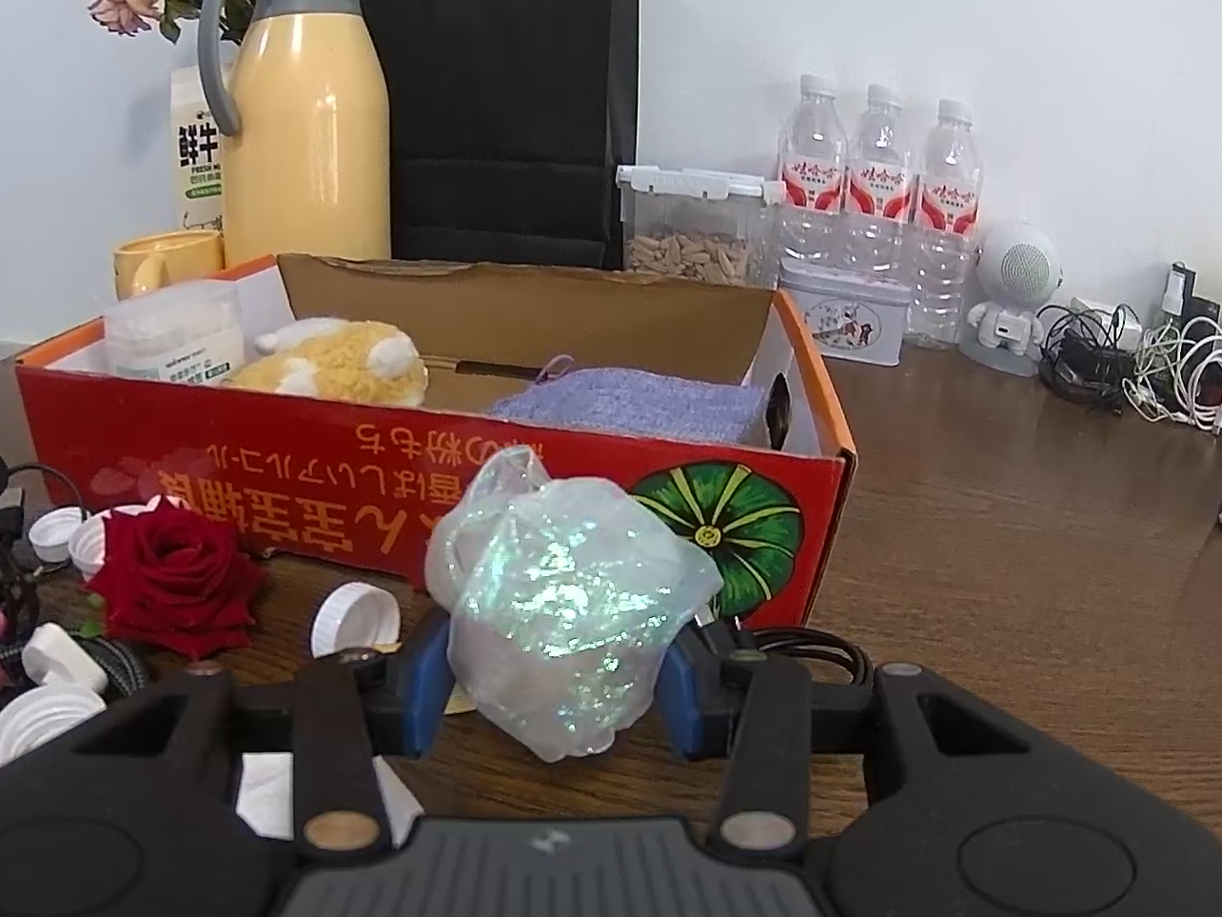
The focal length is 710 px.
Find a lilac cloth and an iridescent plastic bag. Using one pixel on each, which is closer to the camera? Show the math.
Lilac cloth: pixel (628, 402), depth ≈ 29.8 cm
Iridescent plastic bag: pixel (564, 587), depth ≈ 12.3 cm
Depths: 12.3 < 29.8
Closer to the camera: iridescent plastic bag
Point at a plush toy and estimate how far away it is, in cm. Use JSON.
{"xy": [326, 359], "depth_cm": 29.8}
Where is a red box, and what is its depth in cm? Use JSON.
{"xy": [348, 484], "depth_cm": 22.1}
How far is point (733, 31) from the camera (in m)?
0.547
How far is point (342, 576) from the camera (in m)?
0.240
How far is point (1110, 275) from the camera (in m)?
0.514
